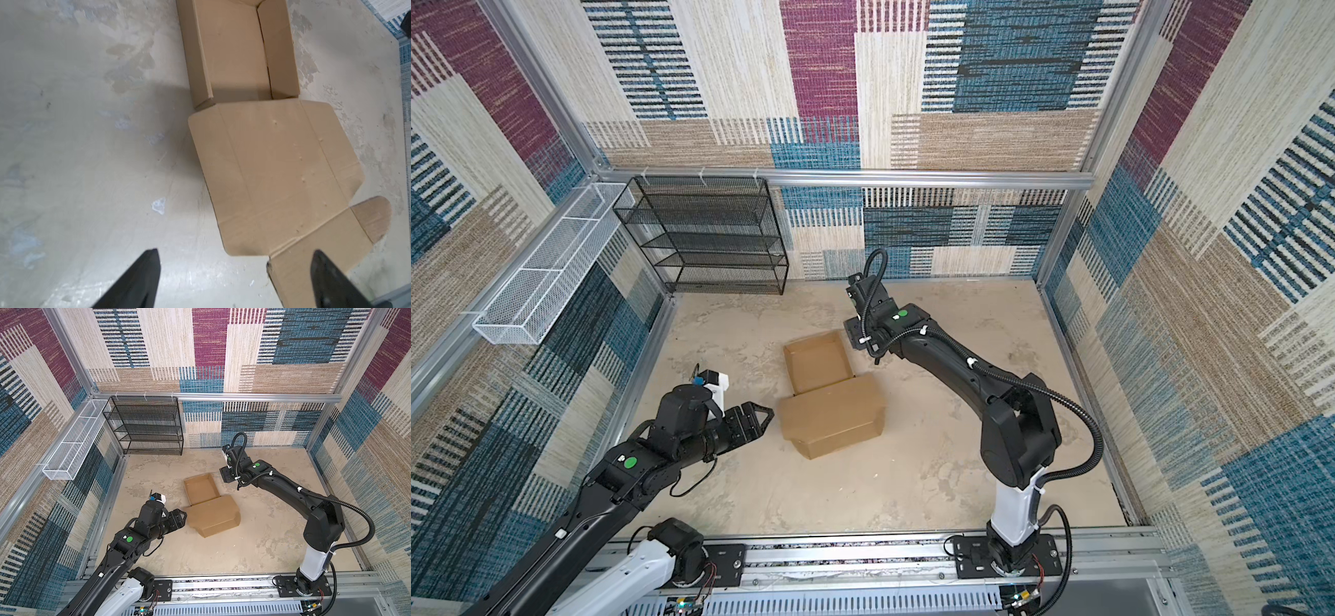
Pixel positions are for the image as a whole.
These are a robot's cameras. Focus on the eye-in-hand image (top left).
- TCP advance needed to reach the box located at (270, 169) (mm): 130
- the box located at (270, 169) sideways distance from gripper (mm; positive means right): 42
